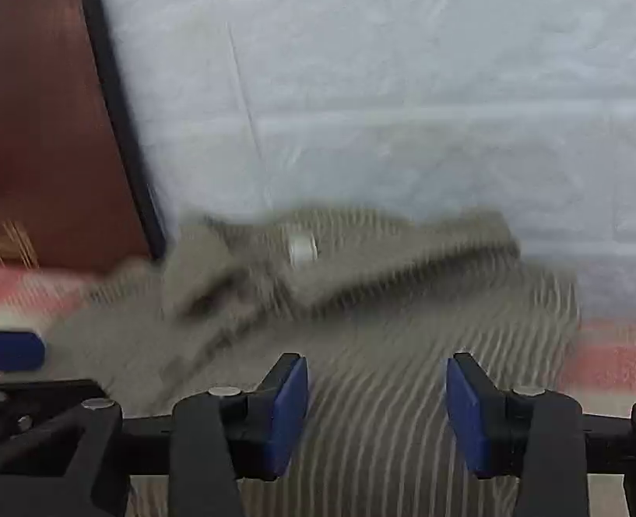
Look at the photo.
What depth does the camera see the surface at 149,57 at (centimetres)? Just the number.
35.1

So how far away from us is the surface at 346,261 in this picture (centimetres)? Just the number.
23.0

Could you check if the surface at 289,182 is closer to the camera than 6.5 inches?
no

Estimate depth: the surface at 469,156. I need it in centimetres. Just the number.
28.4

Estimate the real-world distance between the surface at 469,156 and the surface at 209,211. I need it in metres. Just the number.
0.185

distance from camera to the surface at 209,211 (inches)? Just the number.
15.4

